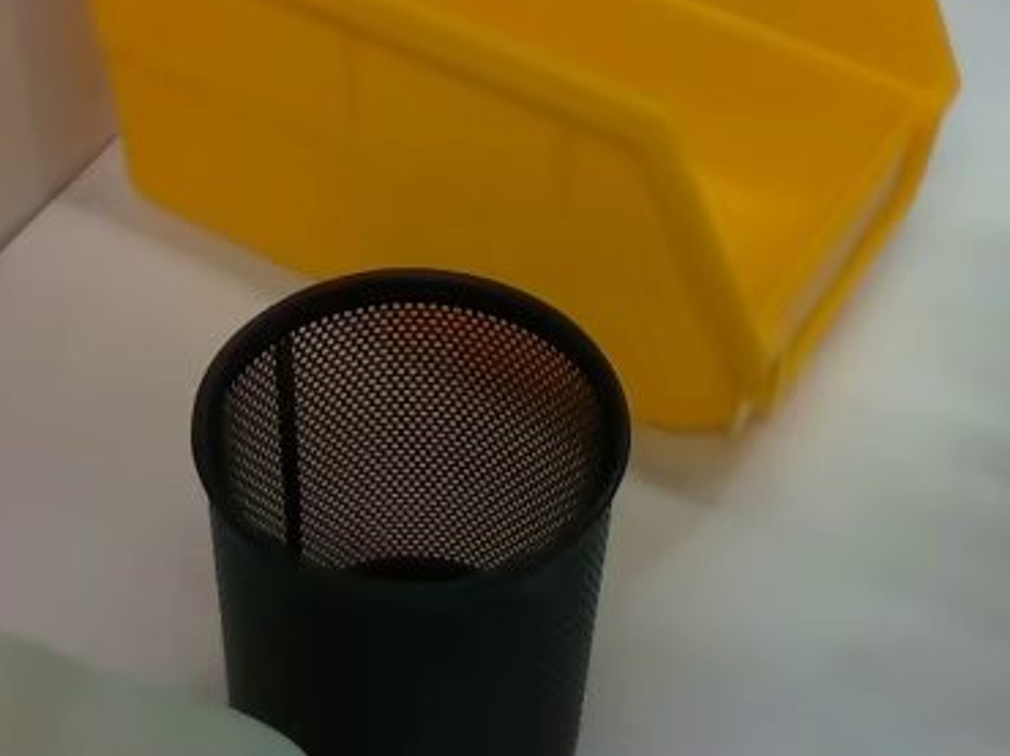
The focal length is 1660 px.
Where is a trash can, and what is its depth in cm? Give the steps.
Location: (413, 705)
Opposite edges: (223, 598), (604, 543)
Apparent size = sqrt((604 - 223)^2 + (598 - 543)^2) = 385 px
Real size: about 7.3 cm
Depth = focal length * real size / apparent size = 1660 * 7.3 / 385 = 31.5 cm
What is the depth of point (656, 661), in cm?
40.7
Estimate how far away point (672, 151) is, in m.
0.372
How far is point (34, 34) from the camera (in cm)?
46.9
